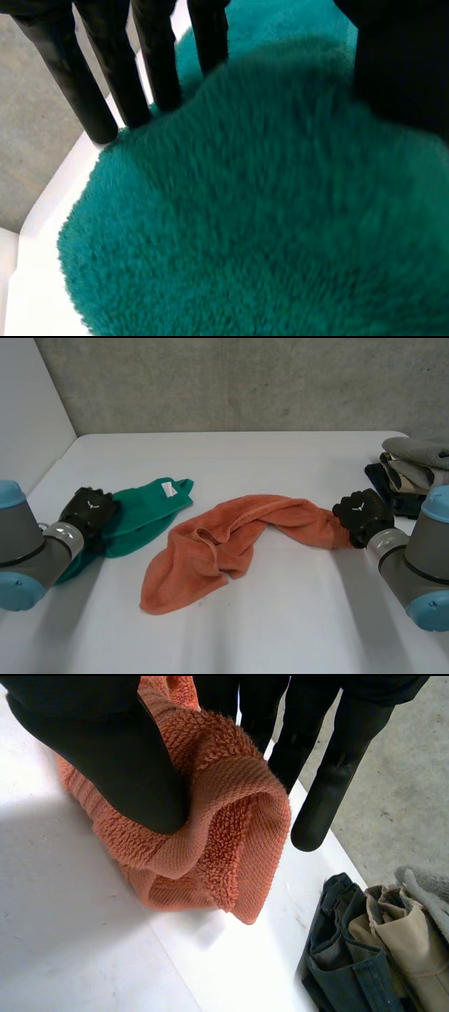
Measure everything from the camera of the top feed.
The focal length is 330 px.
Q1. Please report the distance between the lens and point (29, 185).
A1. 0.554 m

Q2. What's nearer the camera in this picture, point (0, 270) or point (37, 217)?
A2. point (0, 270)

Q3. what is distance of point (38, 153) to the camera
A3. 0.548 m

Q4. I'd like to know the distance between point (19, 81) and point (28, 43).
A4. 0.061 m

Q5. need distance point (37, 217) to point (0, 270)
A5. 0.095 m

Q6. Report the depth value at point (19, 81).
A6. 0.508 m

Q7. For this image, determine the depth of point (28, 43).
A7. 0.500 m

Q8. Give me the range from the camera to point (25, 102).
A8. 0.519 m

